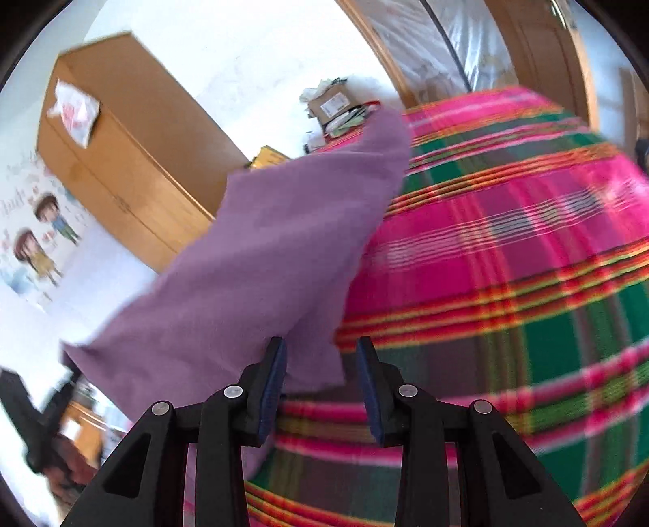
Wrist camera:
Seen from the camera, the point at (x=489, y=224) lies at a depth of 162 millimetres.
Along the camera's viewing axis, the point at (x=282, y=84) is 993 millimetres out.
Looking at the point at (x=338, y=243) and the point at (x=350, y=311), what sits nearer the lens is the point at (x=338, y=243).
